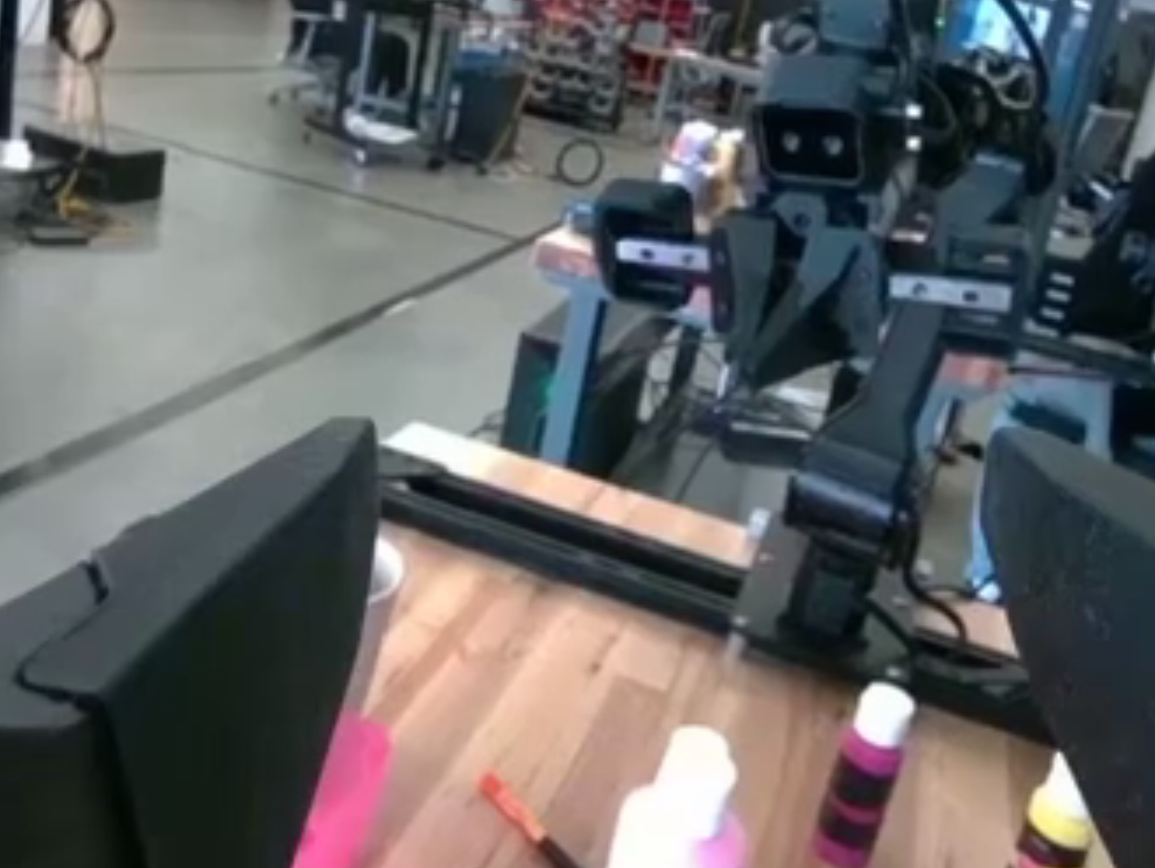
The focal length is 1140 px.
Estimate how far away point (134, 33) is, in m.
5.672
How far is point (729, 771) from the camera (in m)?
0.427
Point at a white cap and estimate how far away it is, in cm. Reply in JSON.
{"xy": [887, 708], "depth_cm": 60.3}
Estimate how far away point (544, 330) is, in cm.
260.1
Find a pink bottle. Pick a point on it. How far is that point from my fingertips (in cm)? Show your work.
Where the fingertips would meet: pixel (693, 499), depth ~ 11.0 cm
Pink bottle: pixel (677, 838), depth ~ 41.5 cm
Ahead = object depth - fingertip depth = 41.5 - 11.0 = 30.5 cm
Right of the fingertips ~ 2.3 cm
Down from the fingertips ~ 17.9 cm
Straight-line distance = sqrt(ahead**2 + right**2 + down**2) = sqrt(30.5**2 + 2.3**2 + 17.9**2) = 35.4 cm
